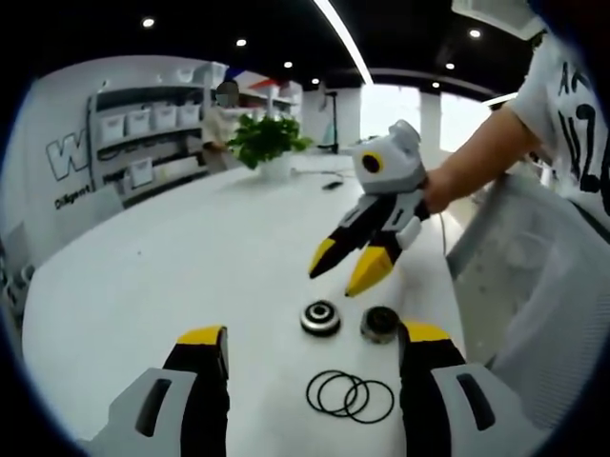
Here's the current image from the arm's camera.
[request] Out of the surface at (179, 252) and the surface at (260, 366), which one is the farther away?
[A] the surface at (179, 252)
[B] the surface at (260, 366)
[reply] A
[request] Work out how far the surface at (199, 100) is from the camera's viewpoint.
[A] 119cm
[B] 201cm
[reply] B
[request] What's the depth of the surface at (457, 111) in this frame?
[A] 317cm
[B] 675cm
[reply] A
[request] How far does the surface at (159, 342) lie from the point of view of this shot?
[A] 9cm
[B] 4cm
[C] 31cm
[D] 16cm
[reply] D
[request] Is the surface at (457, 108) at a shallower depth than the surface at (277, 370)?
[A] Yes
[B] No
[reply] B
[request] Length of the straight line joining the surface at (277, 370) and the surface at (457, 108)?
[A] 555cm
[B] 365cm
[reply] A
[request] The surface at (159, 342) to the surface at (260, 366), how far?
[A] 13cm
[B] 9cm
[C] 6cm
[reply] A
